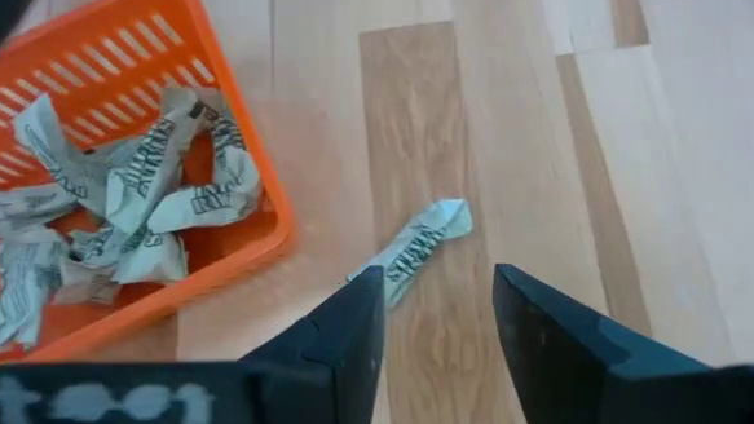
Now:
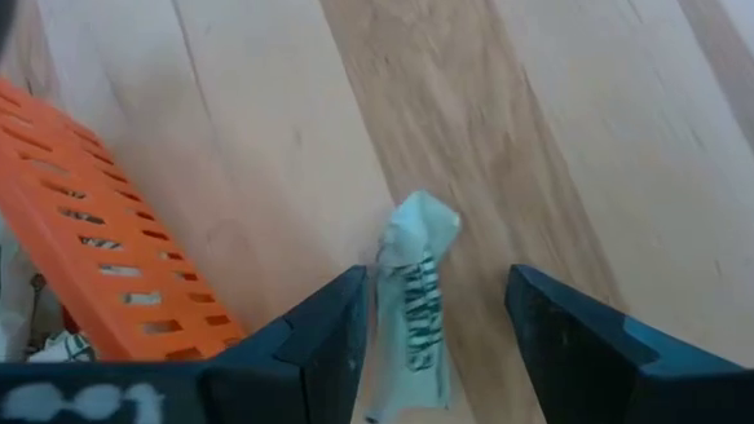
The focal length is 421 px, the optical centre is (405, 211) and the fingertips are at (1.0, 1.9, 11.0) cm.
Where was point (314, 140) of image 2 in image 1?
[334, 118]
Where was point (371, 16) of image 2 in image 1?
[386, 56]
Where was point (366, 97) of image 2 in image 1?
[370, 103]
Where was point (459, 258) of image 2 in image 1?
[397, 203]
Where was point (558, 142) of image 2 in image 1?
[471, 154]
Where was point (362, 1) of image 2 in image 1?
[383, 47]
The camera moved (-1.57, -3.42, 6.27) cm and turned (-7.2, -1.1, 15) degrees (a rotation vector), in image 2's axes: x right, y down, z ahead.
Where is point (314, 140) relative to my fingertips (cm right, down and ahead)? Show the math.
Same point in image 1: (334, 118)
Lens distortion: small
Corrected for the turn = (334, 118) rotated by (7.2, 1.1, -15) degrees = (311, 83)
Disparity in y = 83 - 140 = -57 px
Pixels from centre = 83 - 211 = -128 px
Depth = (focal length · move down - pixels from centre · move ahead) / disparity = (421 · (-3.42) - (-128) · 6.27) / (-57) = (-1439.82 - (-802.56)) / (-57) = -637.26 / (-57) = 11.2 cm
Right of the camera = (x - centre x) · depth / focal length = (314 - 405) · 11.2 / 421 = -2.4 cm
Down from the camera = (y - centre y) · depth / focal length = (140 - 211) · 11.2 / 421 = -1.9 cm
Offset = (right, down, depth) - fingertips = (-2.4, -1.9, 11.2) - (1.0, 1.9, 11.0) = (-3.4, -3.8, 0.2) cm
Between the fingers? no
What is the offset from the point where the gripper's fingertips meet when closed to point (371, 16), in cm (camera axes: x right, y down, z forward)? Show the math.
Same point in image 1: (386, 56)
Lens distortion: small
Corrected for the turn = (386, 56) rotated by (7.2, 1.1, -15) degrees = (344, 4)
Disparity in x = 344 - 371 = -27 px
Pixels from centre = 344 - 405 = -61 px
Depth = (focal length · move right - pixels from centre · move ahead) / disparity = (421 · (-1.57) - (-61) · 6.27) / (-27) = (-660.97 - (-382.47)) / (-27) = -278.5 / (-27) = 10.3 cm
Right of the camera = (x - centre x) · depth / focal length = (371 - 405) · 10.3 / 421 = -0.8 cm
Down from the camera = (y - centre y) · depth / focal length = (16 - 211) · 10.3 / 421 = -4.8 cm
Offset = (right, down, depth) - fingertips = (-0.8, -4.8, 10.3) - (1.0, 1.9, 11.0) = (-1.8, -6.7, -0.7) cm
Between the fingers? no
